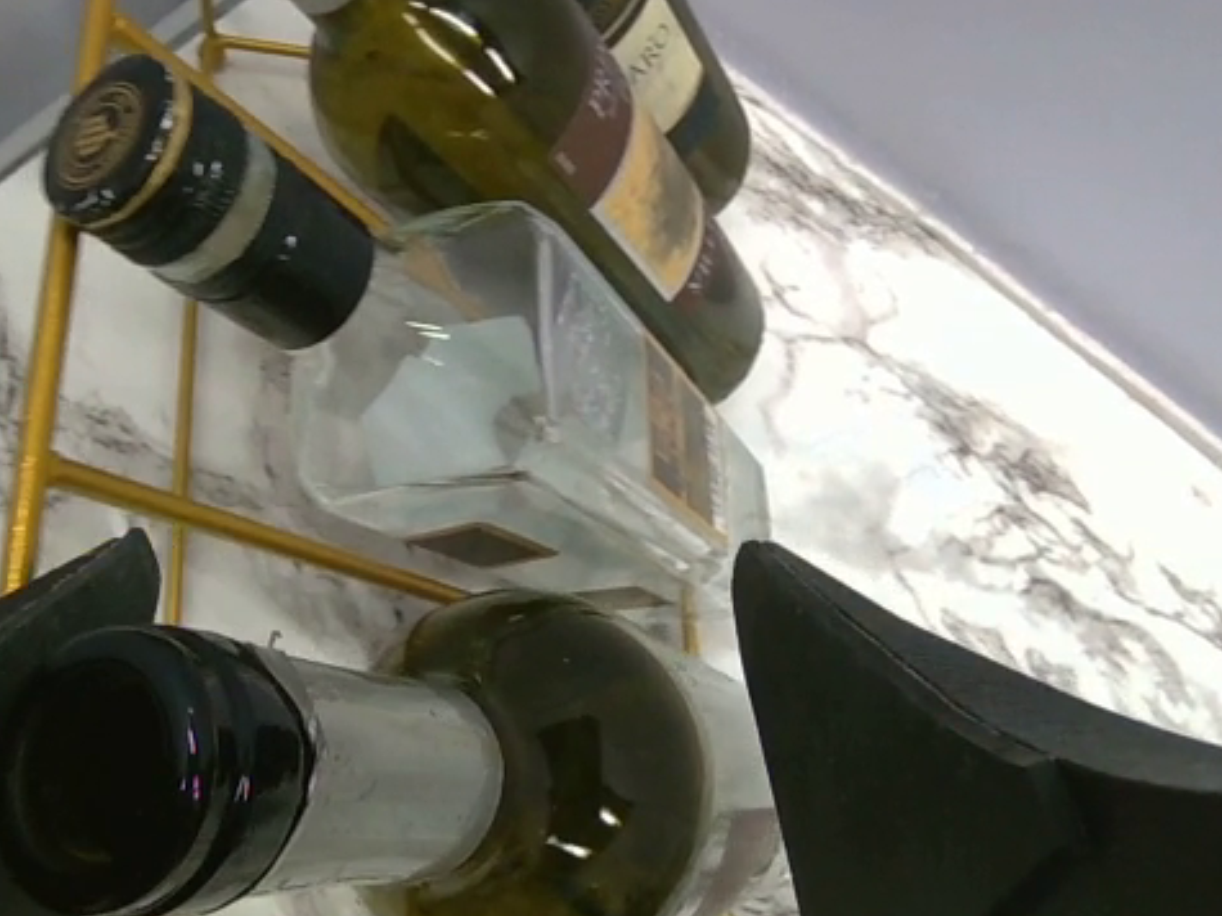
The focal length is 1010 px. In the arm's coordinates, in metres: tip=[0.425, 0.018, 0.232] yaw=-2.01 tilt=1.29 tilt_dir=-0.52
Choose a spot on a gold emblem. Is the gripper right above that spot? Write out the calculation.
Gold emblem: at (96, 142)
Where the gripper would land: (303, 734)
Gap right in the picture ≈ -0.056 m
Gap up in the picture ≈ 0.059 m
Picture right, in the arm's axes = (cos(yaw), sin(yaw)) = (cos(-2.01), sin(-2.01)) = (-0.425, -0.905)
Picture up, in the arm's axes = (-sin(yaw), cos(yaw)) = (0.905, -0.425)
Move = gap right × picture right + gap up × picture up = -0.056 × (-0.425, -0.905) + 0.059 × (0.905, -0.425) = (0.077, 0.026) m
New position = tip + move = (0.425, 0.018) + (0.077, 0.026) = (0.502, 0.044) m
Distance to move = √(0.077² + 0.026²) = 0.081 m
Lined up (within 0.02 m)? 0.081 ≥ 0.02, so no
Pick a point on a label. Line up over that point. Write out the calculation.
Label: at (616, 155)
Where the gripper would land: (303, 734)
Gap right in the picture ≈ 0.057 m
Gap up in the picture ≈ 0.132 m
Picture right, in the arm's axes = (cos(yaw), sin(yaw)) = (cos(-2.01), sin(-2.01)) = (-0.425, -0.905)
Picture up, in the arm's axes = (-sin(yaw), cos(yaw)) = (0.905, -0.425)
Move = gap right × picture right + gap up × picture up = 0.057 × (-0.425, -0.905) + 0.132 × (0.905, -0.425) = (0.095, -0.108) m
New position = tip + move = (0.425, 0.018) + (0.095, -0.108) = (0.520, -0.090) m
Distance to move = √(0.095² + (-0.108)²) = 0.144 m
Already lined up (within 0.02 m)? 0.144 ≥ 0.02, so no
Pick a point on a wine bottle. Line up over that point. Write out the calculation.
Wine bottle: at (466, 83)
Where the gripper would land: (303, 734)
Gap right in the picture ≈ 0.012 m
Gap up in the picture ≈ 0.128 m
Picture right, in the arm's axes = (cos(yaw), sin(yaw)) = (cos(-2.01), sin(-2.01)) = (-0.425, -0.905)
Picture up, in the arm's axes = (-sin(yaw), cos(yaw)) = (0.905, -0.425)
Move = gap right × picture right + gap up × picture up = 0.012 × (-0.425, -0.905) + 0.128 × (0.905, -0.425) = (0.111, -0.065) m
New position = tip + move = (0.425, 0.018) + (0.111, -0.065) = (0.536, -0.047) m
Distance to move = √(0.111² + (-0.065)²) = 0.129 m
Already lined up (within 0.02 m)? 0.129 ≥ 0.02, so no
